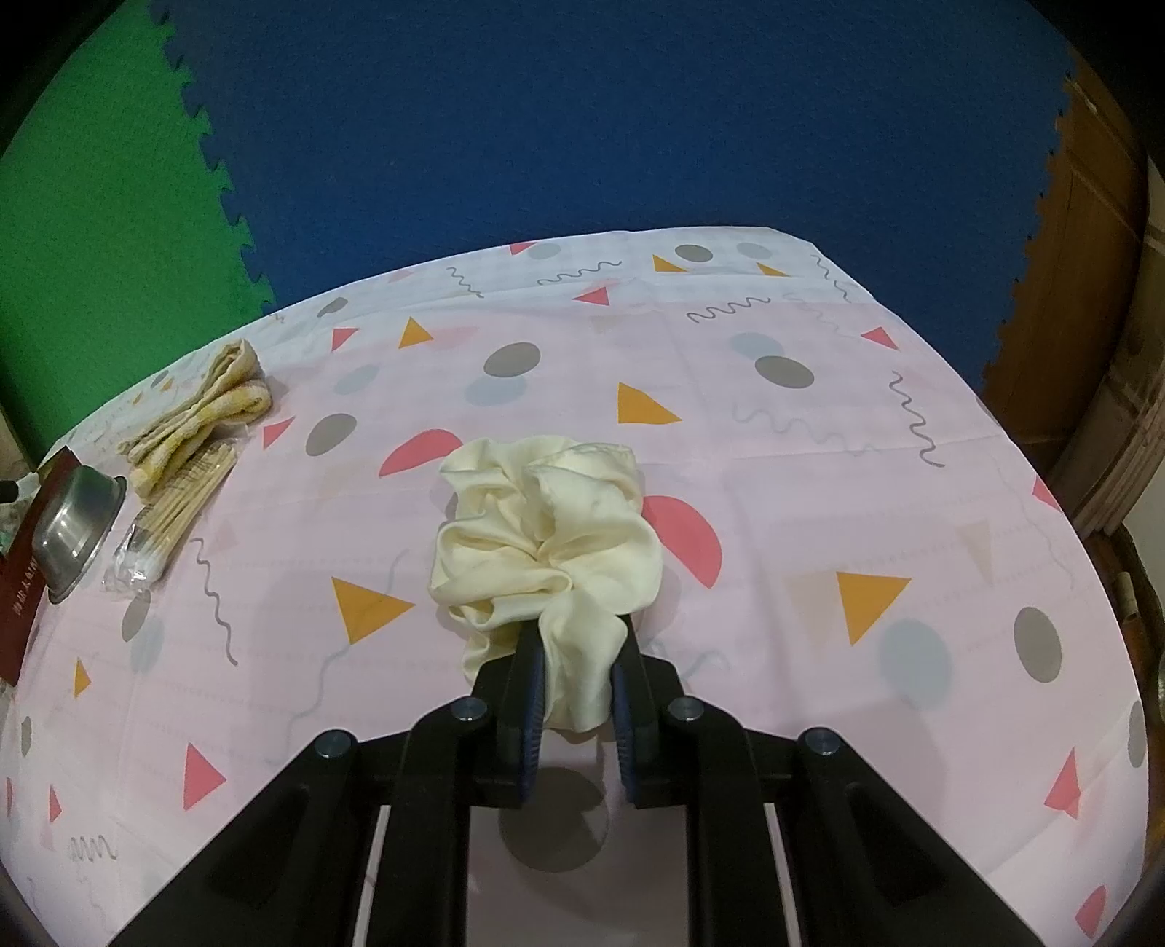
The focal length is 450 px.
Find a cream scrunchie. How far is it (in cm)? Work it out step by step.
Location: (546, 524)
Opposite edges: (431, 571), (658, 593)
Size in pixels = √((658 − 431)² + (593 − 571)²) = 228 px
Real size ≈ 6.4 cm
Depth = focal length × real size ÷ size in pixels = 450 × 6.4 ÷ 228 = 12.6 cm
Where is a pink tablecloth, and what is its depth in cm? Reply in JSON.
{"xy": [800, 437], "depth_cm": 17.3}
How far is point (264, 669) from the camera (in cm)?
12.6
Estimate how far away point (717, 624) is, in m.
0.125
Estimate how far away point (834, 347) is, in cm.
22.0
